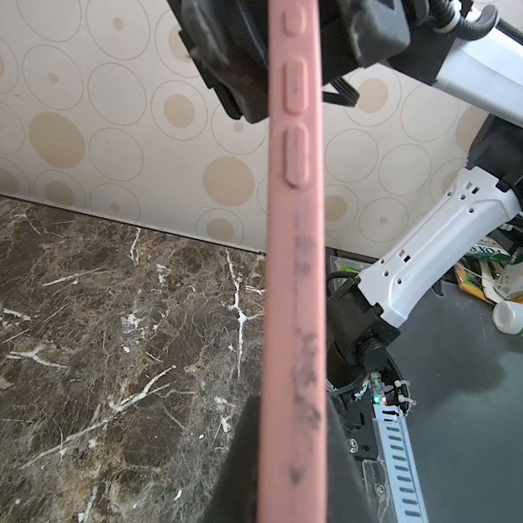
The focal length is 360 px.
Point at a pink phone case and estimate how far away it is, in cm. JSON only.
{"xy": [292, 434], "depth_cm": 5.7}
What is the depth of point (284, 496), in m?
0.06
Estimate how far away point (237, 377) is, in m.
0.48
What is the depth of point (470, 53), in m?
0.28
